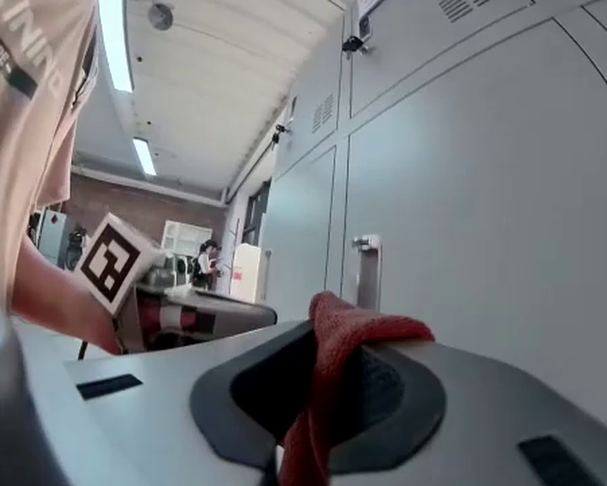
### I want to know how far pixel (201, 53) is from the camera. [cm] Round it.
approx. 132 cm

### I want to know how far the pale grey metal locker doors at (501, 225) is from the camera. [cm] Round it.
approx. 10 cm

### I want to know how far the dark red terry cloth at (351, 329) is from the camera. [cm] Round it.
approx. 8 cm

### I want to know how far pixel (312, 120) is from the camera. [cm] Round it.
approx. 38 cm

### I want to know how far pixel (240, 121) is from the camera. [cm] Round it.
approx. 226 cm

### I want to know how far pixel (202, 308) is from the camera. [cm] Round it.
approx. 17 cm

